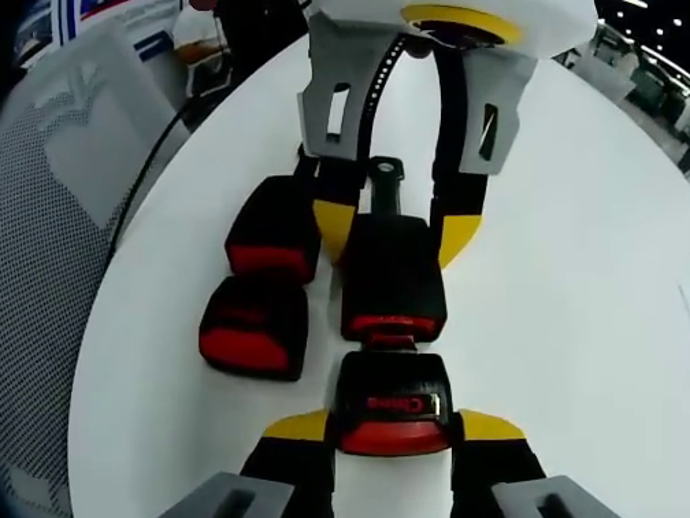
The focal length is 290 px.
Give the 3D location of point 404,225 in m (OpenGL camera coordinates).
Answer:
(0.035, 0.020, -0.168)

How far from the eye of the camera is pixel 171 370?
0.142 metres

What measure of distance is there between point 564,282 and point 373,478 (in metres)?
0.195

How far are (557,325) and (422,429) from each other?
0.433 ft

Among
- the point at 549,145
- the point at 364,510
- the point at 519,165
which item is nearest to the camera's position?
the point at 364,510

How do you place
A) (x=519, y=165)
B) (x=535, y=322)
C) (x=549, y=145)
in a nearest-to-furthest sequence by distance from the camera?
(x=535, y=322)
(x=519, y=165)
(x=549, y=145)

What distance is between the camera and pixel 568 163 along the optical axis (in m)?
0.286

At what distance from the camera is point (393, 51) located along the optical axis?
0.311 feet

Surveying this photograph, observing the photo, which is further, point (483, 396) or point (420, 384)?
point (483, 396)

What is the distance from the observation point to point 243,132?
0.285 meters

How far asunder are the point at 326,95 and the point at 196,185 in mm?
178

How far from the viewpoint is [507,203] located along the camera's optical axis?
0.227 meters

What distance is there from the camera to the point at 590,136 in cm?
36.7

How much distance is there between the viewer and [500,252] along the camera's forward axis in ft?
0.638

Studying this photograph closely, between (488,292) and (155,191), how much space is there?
298 mm

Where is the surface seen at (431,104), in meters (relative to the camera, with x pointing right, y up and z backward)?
(0.110, 0.209, -0.338)

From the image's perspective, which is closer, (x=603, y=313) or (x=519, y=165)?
(x=603, y=313)

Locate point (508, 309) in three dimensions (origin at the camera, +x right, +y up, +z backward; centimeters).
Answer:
(10.7, -3.3, -16.7)

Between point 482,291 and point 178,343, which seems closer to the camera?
point 178,343

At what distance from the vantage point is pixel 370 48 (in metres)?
0.091

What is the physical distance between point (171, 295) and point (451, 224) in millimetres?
181

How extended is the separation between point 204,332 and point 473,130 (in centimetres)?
15.8

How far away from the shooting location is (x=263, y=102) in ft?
1.090
